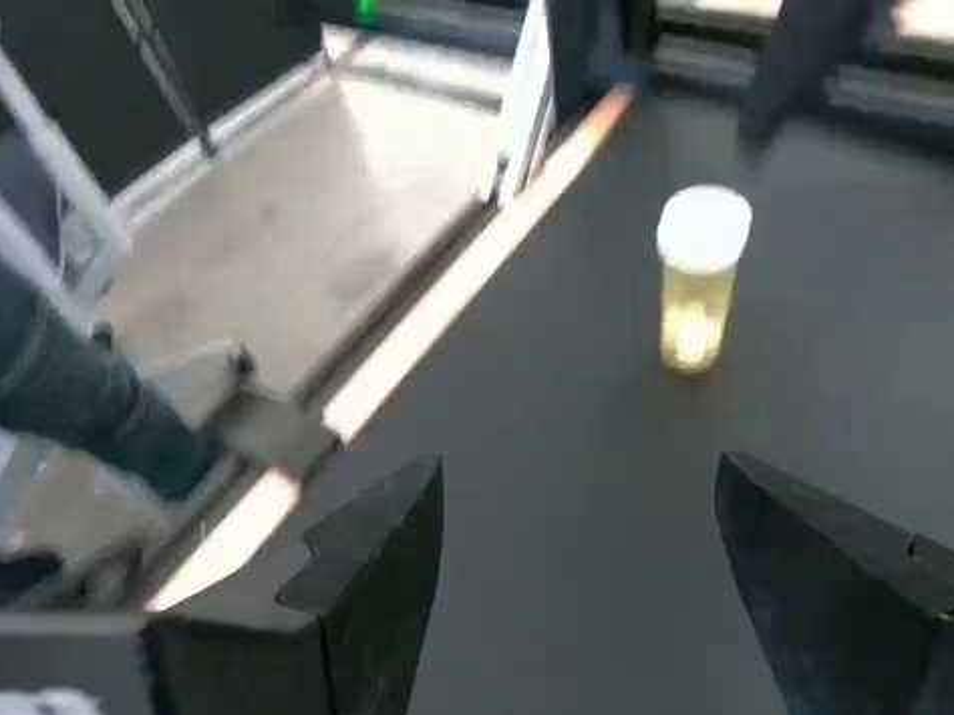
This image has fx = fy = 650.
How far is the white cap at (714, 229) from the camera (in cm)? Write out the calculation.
Physical span ≈ 2.8 cm
Endpoints: (657, 229), (749, 229)
Apparent span = 749 − 657 = 92 px
Depth = focal length × physical span / apparent span = 650 × 2.8 / 92 = 19.8 cm
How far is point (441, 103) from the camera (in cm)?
200.5
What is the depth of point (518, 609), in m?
0.199
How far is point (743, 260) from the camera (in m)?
0.273
